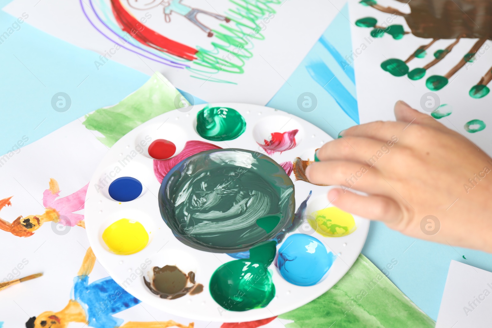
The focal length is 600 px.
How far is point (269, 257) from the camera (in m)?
0.348
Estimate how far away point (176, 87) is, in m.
0.456
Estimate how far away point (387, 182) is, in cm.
29.4
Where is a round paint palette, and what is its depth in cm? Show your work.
Location: (220, 215)
Edges: (88, 194), (364, 237)
Apparent size = sqrt((364 - 88)^2 + (237 - 194)^2) = 279 px
Physical size: about 17.3 cm
Depth = focal length * physical size / apparent size = 600 * 17.3 / 279 = 37.2 cm
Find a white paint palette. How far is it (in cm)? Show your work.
Location: (185, 254)
Edges: (86, 205), (368, 227)
Apparent size = sqrt((368 - 86)^2 + (227 - 205)^2) = 283 px
Physical size: about 17.2 cm
Depth = focal length * physical size / apparent size = 600 * 17.2 / 283 = 36.5 cm
